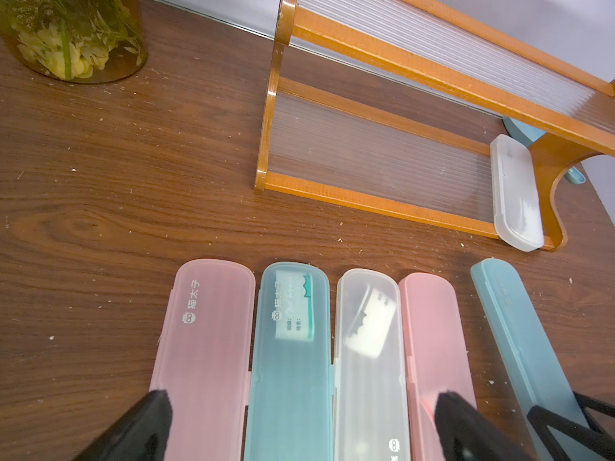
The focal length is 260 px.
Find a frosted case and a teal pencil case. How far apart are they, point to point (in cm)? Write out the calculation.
Frosted case: at (370, 405), depth: about 24.9 cm
Teal pencil case: at (288, 420), depth: about 22.3 cm
Difference in the image plane: about 7.6 cm
Depth difference = 24.9 - 22.3 = 2.6 cm
Total distance = sqrt(difference in the image plane^2 + depth difference^2) = sqrt(7.6^2 + 2.6^2) = 8.0 cm
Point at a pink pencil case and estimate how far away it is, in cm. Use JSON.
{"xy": [437, 363], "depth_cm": 28.3}
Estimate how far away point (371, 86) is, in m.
0.50
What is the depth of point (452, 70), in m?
0.25
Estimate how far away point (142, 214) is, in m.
0.27
